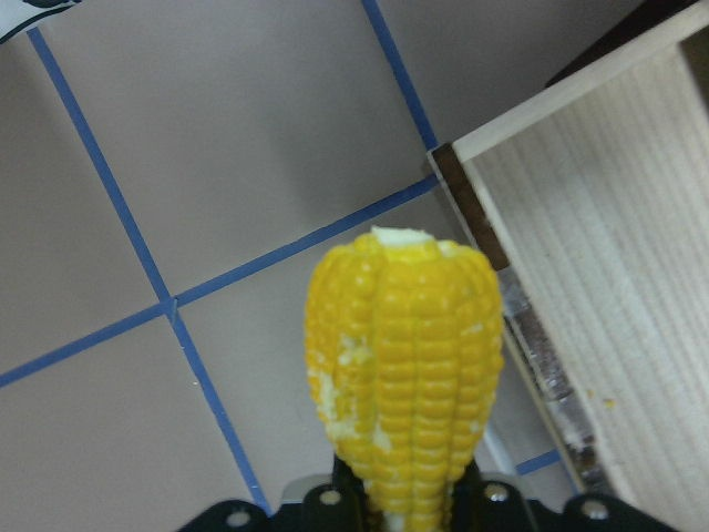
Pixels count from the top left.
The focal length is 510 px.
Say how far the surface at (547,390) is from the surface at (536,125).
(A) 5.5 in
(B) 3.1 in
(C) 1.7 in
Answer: (A) 5.5 in
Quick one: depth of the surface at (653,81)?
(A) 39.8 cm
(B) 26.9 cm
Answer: (B) 26.9 cm
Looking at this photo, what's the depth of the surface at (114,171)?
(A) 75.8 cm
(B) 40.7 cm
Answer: (B) 40.7 cm
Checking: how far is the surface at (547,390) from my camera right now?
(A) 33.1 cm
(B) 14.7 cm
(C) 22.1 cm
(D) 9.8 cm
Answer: (C) 22.1 cm
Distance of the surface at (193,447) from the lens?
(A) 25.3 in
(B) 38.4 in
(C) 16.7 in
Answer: (C) 16.7 in
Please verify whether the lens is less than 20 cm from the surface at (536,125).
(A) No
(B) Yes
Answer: (A) No
